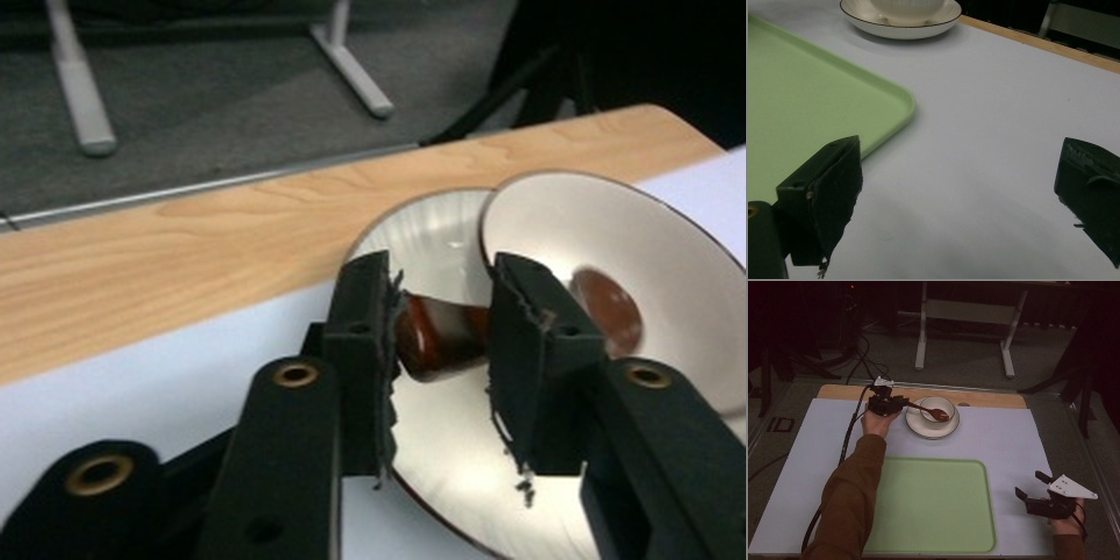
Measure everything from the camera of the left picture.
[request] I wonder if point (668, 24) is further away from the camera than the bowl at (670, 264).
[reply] yes
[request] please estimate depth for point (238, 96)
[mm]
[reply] Estimated at 1429 millimeters.
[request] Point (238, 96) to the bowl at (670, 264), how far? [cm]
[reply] Estimated: 141.1 centimeters.
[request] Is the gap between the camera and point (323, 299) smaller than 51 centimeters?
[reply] yes
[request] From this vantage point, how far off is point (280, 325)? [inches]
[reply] About 8.8 inches.
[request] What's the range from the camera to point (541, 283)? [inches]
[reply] Maybe 3.7 inches.
